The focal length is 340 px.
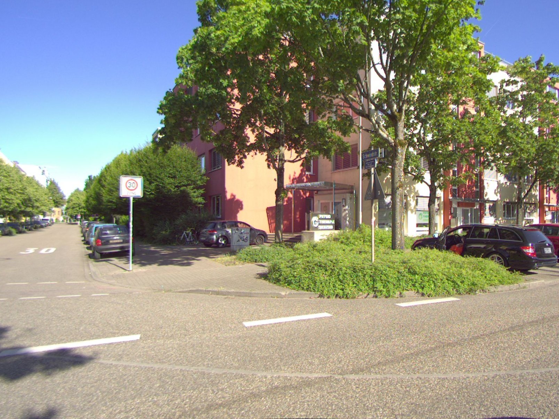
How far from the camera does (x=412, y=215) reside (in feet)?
80.7

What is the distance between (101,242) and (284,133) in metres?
9.25

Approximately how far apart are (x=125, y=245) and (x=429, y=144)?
54.5 ft

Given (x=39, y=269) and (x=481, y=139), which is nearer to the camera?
(x=39, y=269)

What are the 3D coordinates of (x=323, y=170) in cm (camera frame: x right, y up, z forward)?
(344, 292, 2679)

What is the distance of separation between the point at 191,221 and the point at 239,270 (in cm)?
1305

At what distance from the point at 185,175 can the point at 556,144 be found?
80.1ft

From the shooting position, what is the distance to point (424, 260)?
27.3ft

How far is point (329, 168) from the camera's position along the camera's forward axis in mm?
26230

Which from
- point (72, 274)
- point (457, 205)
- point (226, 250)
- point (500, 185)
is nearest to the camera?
point (72, 274)

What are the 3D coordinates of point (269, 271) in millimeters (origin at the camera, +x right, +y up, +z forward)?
(-247, -1585, 9213)

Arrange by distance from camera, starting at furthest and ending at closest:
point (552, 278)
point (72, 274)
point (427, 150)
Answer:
point (427, 150), point (72, 274), point (552, 278)

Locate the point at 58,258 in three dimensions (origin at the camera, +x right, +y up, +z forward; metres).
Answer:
(-9.54, -2.03, 15.60)

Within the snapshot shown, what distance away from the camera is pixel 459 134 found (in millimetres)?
16220

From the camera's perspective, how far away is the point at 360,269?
25.2ft

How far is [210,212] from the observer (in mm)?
26941

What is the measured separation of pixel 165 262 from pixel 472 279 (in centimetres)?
1001

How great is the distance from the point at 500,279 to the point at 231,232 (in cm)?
1072

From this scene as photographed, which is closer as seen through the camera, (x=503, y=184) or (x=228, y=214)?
(x=228, y=214)

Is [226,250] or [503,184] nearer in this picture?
[226,250]

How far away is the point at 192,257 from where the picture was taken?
13.8 metres

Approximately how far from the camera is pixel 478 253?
349 inches

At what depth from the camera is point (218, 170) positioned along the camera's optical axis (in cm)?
2466
